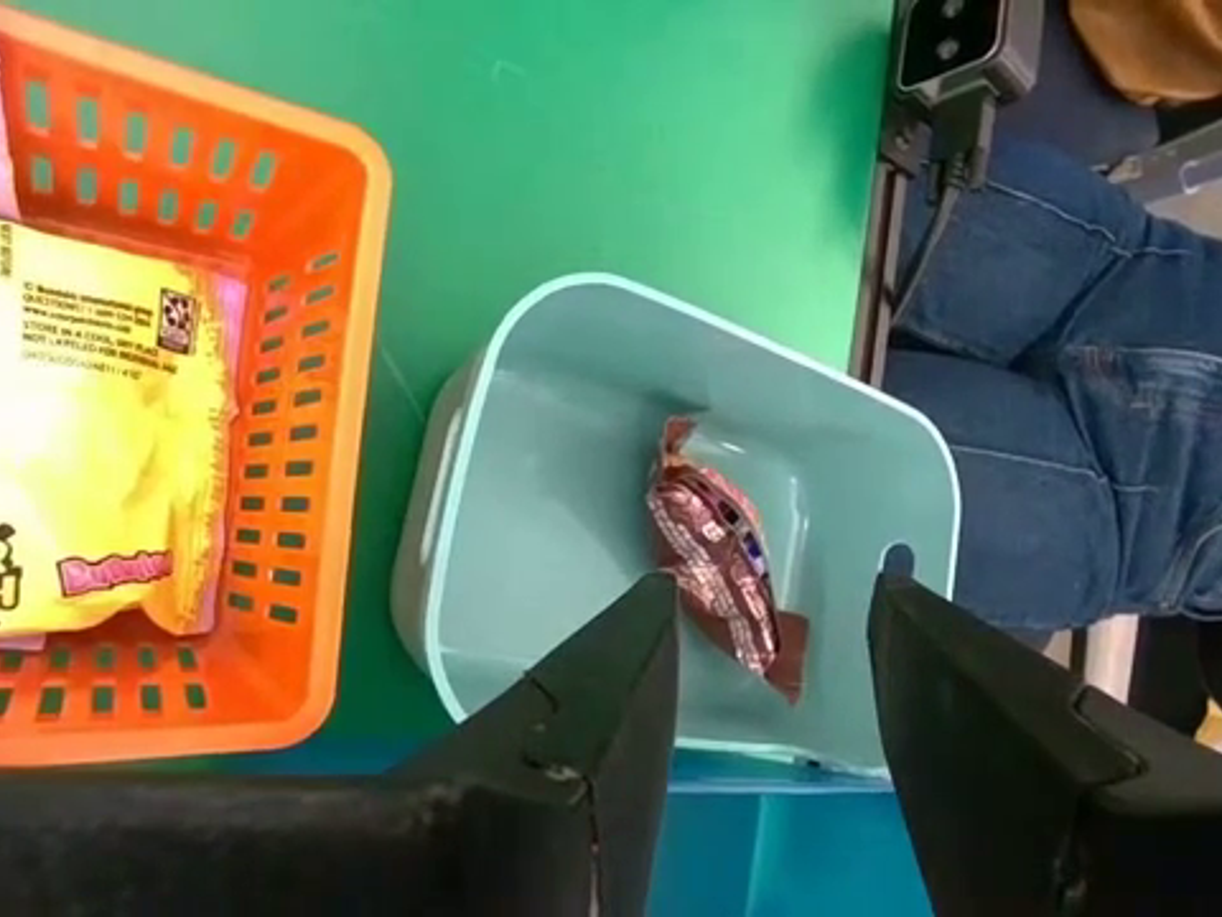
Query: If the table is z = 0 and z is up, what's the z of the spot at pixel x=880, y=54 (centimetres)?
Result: 0.0 cm
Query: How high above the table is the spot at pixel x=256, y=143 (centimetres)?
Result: 4.9 cm
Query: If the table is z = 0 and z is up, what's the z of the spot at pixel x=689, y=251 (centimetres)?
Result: 0.0 cm
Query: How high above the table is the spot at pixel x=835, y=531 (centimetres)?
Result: 2.1 cm
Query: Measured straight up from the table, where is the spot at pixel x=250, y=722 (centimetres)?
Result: 5.7 cm
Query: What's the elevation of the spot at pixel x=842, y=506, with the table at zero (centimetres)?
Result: 2.4 cm
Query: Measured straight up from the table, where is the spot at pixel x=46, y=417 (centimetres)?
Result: 2.5 cm
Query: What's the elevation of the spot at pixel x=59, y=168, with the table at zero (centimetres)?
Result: 2.7 cm
